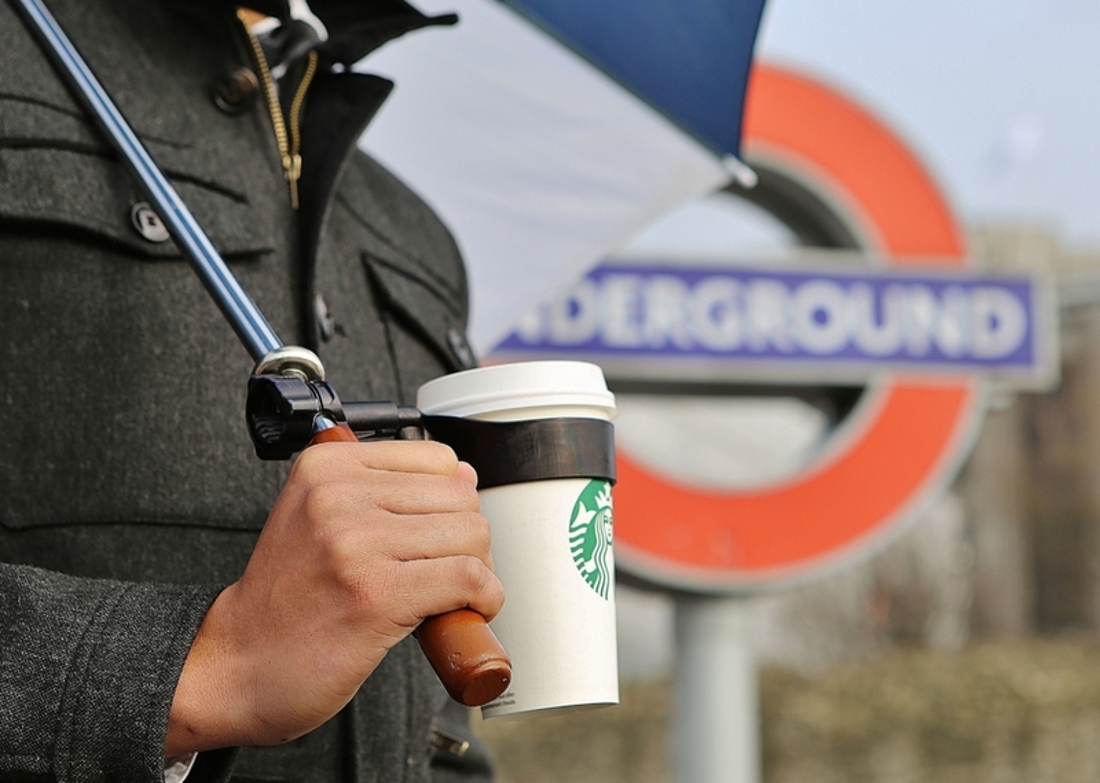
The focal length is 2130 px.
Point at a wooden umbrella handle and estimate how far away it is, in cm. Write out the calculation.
Location: (455, 638)
Edges: (329, 429), (491, 698)
Size in the image = sqrt((491 - 329)^2 + (698 - 429)^2) = 314 px
True size: about 12.9 cm
Depth = focal length * true size / size in the image = 2130 * 12.9 / 314 = 87.5 cm
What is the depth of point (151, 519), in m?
1.077
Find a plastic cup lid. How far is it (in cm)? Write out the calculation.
Location: (517, 389)
Edges: (417, 394), (607, 382)
Size in the image = sqrt((607 - 417)^2 + (394 - 382)^2) = 190 px
True size: about 8.9 cm
Depth = focal length * true size / size in the image = 2130 * 8.9 / 190 = 99.8 cm
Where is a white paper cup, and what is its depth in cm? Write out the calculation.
Location: (546, 540)
Edges: (519, 364), (571, 708)
Size in the image = sqrt((571 - 519)^2 + (708 - 364)^2) = 348 px
True size: about 16.1 cm
Depth = focal length * true size / size in the image = 2130 * 16.1 / 348 = 98.5 cm
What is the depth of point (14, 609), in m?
0.950
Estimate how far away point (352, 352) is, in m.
1.215
